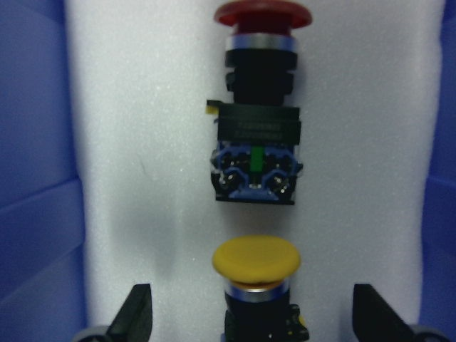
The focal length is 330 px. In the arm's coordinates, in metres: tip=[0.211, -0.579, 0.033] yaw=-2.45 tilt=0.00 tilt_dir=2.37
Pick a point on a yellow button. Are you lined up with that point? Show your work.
Yellow button: pixel (251, 259)
Spot straight below the gripper: (255, 290)
Gap right in the picture: about -0.003 m
Gap up in the picture: about 0.022 m
Picture right, in the arm's axes = (cos(yaw), sin(yaw)) = (cos(-2.45), sin(-2.45)) = (-0.770, -0.638)
Picture up, in the arm's axes = (-sin(yaw), cos(yaw)) = (0.638, -0.770)
Move = gap right * picture right + gap up * picture up = -0.003 * (-0.770, -0.638) + 0.022 * (0.638, -0.770) = (0.016, -0.015) m
New position = tip + move = (0.211, -0.579) + (0.016, -0.015) = (0.227, -0.594) m
Distance to move = sqrt(0.016^2 + (-0.015)^2) = 0.022 m
Lined up (within 0.02 m)? 0.022 >= 0.02, so no
